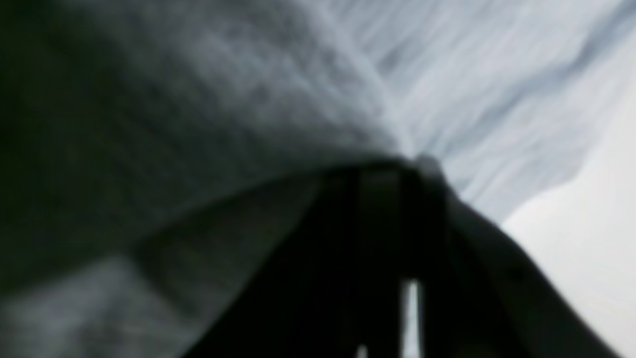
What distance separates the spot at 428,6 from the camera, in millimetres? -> Roughly 180mm
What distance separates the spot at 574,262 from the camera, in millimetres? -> Roughly 313mm
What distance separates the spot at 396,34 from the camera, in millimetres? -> Roughly 175mm
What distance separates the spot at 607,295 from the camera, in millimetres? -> Roughly 359mm
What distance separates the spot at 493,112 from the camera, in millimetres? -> Roughly 210mm
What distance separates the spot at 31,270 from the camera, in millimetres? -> Roughly 127mm
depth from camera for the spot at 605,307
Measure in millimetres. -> Roughly 362mm
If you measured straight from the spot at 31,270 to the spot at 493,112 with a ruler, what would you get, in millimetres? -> Roughly 165mm
